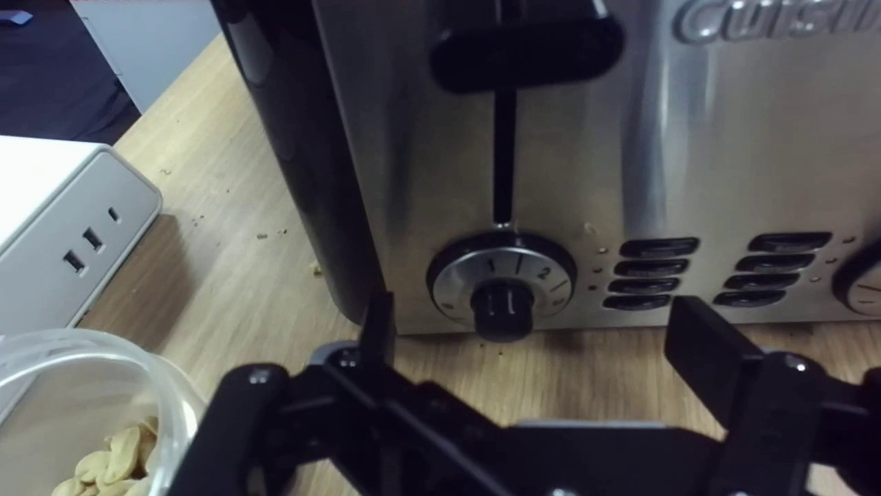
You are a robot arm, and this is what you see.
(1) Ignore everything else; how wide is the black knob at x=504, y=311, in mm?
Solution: 19
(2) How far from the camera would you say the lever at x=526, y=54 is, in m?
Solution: 0.106
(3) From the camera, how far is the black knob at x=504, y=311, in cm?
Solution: 16.0
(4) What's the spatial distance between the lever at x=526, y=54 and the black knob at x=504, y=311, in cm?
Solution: 8.1
